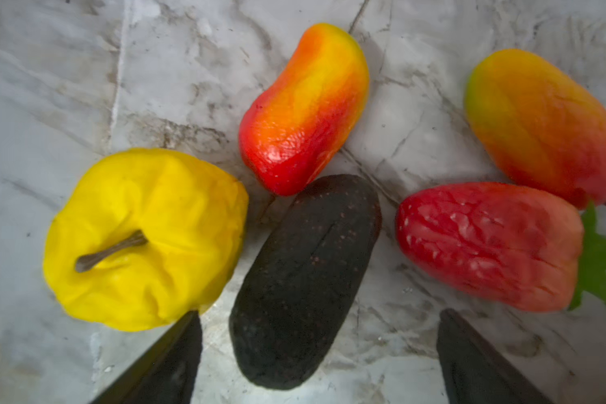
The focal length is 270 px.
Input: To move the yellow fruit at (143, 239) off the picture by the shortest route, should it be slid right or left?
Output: Left.
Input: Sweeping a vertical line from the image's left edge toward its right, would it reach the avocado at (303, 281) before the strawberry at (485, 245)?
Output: Yes.
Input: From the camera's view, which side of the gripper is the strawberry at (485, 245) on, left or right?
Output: Right.
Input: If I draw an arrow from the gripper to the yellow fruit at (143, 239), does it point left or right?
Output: Left.
